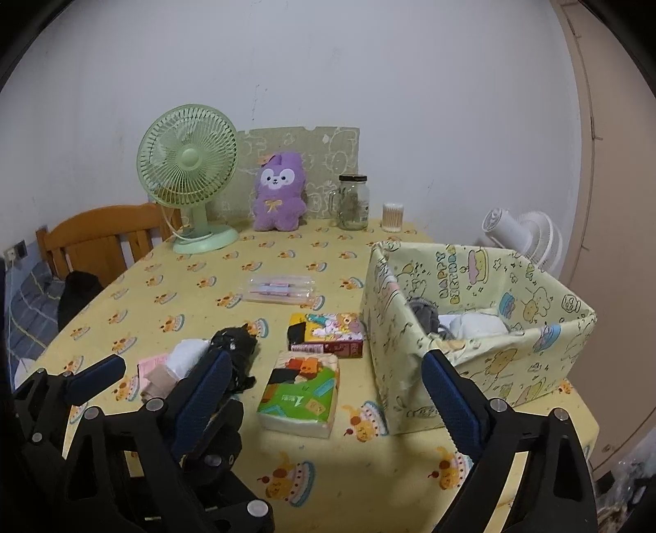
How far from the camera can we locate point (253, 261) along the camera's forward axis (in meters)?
0.46

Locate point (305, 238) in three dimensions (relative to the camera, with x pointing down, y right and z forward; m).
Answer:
(-0.103, -0.048, 0.584)

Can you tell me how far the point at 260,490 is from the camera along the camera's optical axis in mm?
124

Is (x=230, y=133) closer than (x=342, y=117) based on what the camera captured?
Yes

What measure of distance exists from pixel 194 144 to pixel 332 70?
462 mm

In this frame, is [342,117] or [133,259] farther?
[133,259]

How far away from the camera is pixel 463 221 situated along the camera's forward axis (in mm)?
764

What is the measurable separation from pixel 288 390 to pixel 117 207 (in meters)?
0.90

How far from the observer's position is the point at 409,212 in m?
0.75

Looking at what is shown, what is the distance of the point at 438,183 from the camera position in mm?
705

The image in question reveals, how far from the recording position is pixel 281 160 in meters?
0.63

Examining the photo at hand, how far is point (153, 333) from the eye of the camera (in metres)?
0.27

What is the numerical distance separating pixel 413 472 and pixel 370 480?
0.107 ft

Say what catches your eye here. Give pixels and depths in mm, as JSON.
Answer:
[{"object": "green tissue pack", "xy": [301, 393], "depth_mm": 177}, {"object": "white fan", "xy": [521, 238], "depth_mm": 592}, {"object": "colourful box", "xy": [325, 334], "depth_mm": 245}, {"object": "patterned paper box", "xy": [475, 369], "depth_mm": 124}]

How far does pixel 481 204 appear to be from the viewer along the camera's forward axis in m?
0.73

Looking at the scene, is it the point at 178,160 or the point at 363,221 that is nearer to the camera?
the point at 178,160

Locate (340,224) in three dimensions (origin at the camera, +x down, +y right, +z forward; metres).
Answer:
(-0.153, 0.038, 0.651)

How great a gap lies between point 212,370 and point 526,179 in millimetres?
1094
